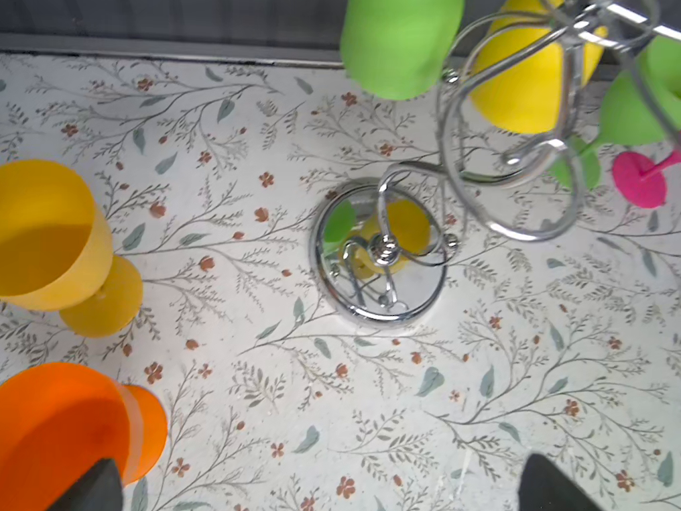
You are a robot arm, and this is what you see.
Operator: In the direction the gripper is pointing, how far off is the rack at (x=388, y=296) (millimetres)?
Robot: about 312 mm
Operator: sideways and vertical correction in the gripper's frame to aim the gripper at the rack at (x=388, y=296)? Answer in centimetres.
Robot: right 7.3 cm; down 17.3 cm
